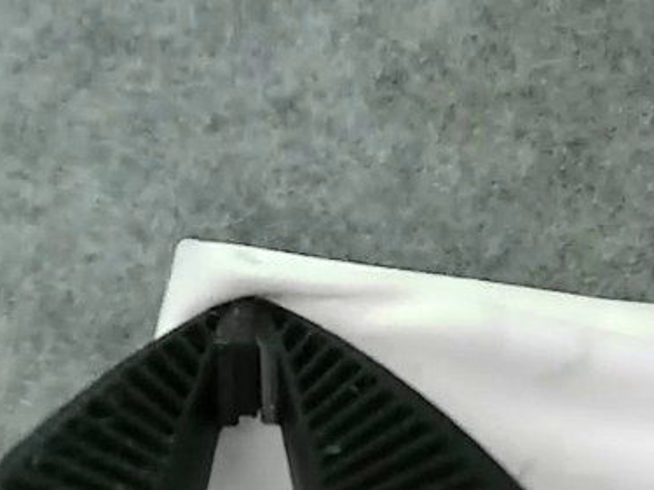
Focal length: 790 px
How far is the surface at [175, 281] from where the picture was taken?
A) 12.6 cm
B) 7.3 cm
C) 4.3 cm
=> A) 12.6 cm
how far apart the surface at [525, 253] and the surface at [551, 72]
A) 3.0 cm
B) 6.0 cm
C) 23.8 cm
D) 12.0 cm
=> A) 3.0 cm
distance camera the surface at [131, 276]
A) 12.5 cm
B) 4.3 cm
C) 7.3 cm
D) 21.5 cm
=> A) 12.5 cm
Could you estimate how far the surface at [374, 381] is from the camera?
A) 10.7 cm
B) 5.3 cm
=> A) 10.7 cm
